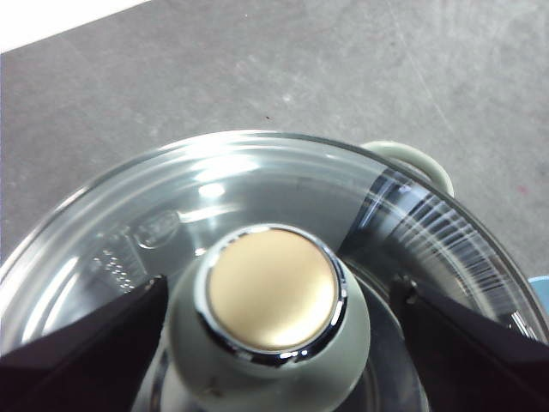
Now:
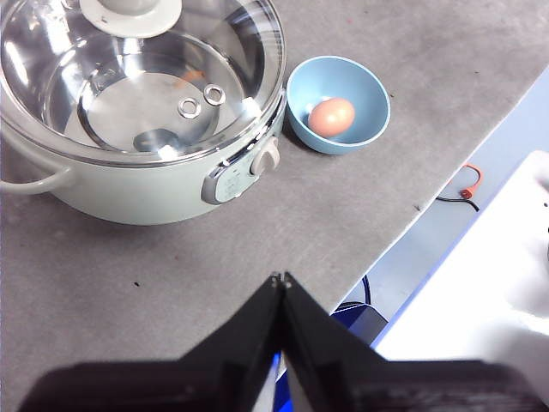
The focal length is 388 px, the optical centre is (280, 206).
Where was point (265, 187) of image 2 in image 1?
out of view
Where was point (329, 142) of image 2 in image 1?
out of view
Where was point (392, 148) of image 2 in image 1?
out of view
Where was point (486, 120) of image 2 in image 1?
out of view
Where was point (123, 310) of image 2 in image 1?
out of view
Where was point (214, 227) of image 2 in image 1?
out of view
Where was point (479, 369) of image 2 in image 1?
on the gripper
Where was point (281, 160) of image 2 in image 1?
out of view
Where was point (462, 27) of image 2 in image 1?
out of view
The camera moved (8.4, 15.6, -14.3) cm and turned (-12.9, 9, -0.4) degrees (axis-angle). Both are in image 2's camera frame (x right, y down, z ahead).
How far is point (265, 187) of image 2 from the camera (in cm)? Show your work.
Match in image 1: out of view, so can't triangulate
Depth by eye ≈ 43.3 cm
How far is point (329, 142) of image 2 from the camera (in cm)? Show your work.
Match in image 1: out of view, so can't triangulate
Depth by eye ≈ 40.6 cm
